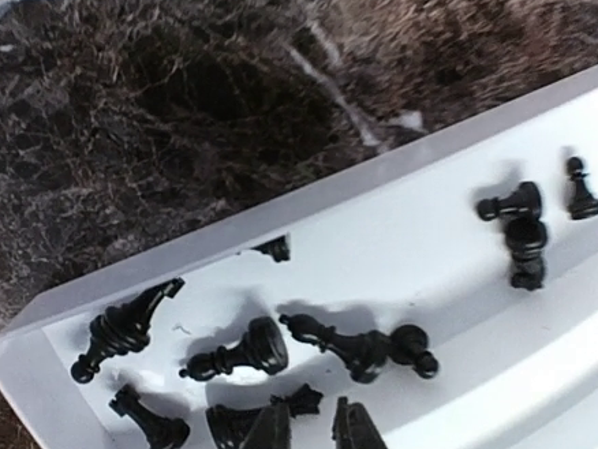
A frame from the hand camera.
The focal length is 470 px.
my fingertips and the white tray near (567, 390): how far apart?
Answer: approx 0.165 metres
Distance, please: fingertips to the small black pawn near (167, 433).
Answer: The gap is 0.078 metres.
